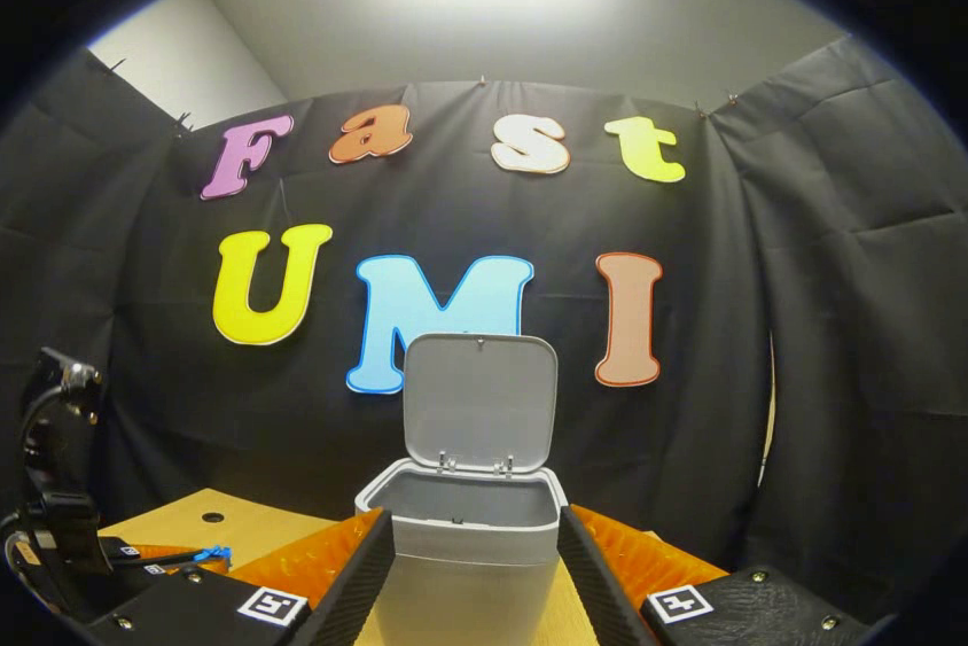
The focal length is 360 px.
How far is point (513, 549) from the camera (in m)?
0.27
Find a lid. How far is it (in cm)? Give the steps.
Location: (479, 388)
Edge pixels: (403, 398), (554, 406)
Apparent span = sqrt((554 - 403)**2 + (406 - 398)**2) = 151 px
True span ~ 19.3 cm
Depth = focal length * true span / apparent span = 360 * 19.3 / 151 = 46.0 cm
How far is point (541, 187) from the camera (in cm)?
70.9
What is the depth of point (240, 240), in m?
0.69
